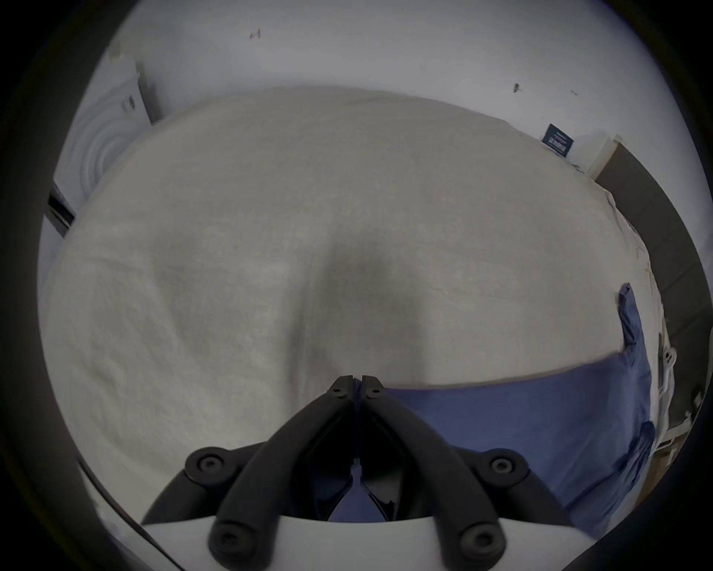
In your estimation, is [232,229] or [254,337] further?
[232,229]

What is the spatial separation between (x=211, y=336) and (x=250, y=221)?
0.10 metres

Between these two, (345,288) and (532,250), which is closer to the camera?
(345,288)

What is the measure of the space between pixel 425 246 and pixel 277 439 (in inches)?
6.43

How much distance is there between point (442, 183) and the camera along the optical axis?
0.21 meters

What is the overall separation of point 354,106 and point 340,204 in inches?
12.59

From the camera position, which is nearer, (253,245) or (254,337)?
(254,337)

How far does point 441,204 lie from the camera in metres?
0.19

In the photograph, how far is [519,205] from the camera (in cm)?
21.7

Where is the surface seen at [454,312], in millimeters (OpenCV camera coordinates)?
(72, 19, 145)

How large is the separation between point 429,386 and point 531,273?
0.16 meters

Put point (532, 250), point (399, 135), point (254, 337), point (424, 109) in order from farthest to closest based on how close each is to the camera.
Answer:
point (424, 109) → point (399, 135) → point (532, 250) → point (254, 337)

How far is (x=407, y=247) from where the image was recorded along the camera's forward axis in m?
0.17

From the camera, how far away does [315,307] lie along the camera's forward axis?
0.455ft

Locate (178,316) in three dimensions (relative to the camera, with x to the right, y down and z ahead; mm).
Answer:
(-141, 24, 126)

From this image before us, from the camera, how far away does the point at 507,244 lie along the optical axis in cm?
18.1

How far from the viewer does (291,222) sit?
0.17 meters

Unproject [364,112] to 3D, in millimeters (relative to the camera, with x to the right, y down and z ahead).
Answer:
(13, -320, 303)

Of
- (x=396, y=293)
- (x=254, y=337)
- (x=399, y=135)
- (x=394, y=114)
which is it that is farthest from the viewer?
(x=394, y=114)

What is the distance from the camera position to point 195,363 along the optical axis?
0.11 metres

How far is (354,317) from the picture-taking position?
0.453 ft

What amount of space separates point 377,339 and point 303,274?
0.226 ft

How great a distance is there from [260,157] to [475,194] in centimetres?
26.6
